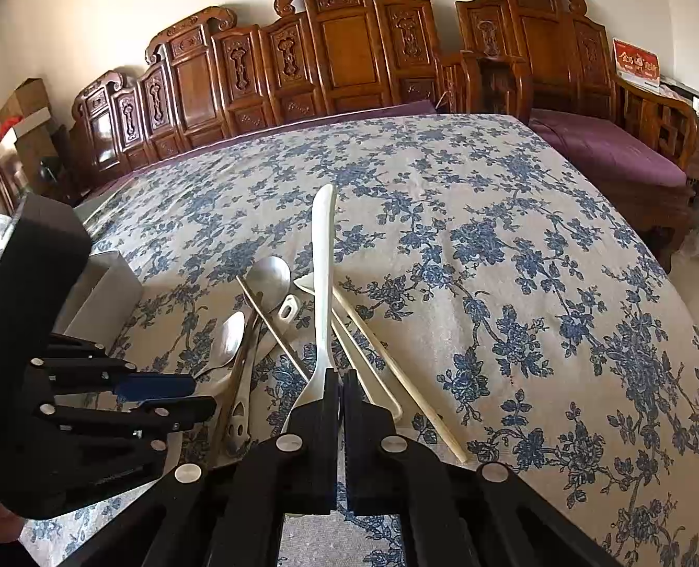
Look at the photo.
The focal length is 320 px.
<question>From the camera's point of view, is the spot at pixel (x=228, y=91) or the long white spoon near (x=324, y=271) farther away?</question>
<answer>The spot at pixel (x=228, y=91)</answer>
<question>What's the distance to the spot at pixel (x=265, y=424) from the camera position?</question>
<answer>Around 17.6 centimetres</answer>
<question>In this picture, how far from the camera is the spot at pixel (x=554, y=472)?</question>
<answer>Around 12.2 centimetres</answer>
